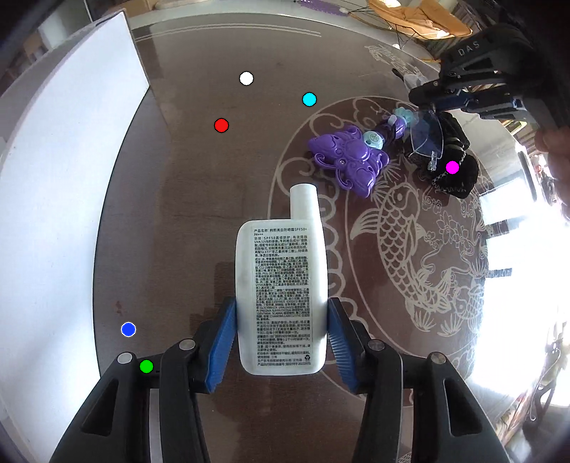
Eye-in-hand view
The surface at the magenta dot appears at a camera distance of 156 mm.
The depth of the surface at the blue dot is 123 mm.
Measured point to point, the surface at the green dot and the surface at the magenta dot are 272 mm apart.
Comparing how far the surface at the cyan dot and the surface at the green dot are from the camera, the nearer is the surface at the green dot.
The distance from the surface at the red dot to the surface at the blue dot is 175 mm.
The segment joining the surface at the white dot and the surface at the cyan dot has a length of 66 mm.
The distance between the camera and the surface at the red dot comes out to 156 mm.
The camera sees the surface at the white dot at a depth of 168 mm.
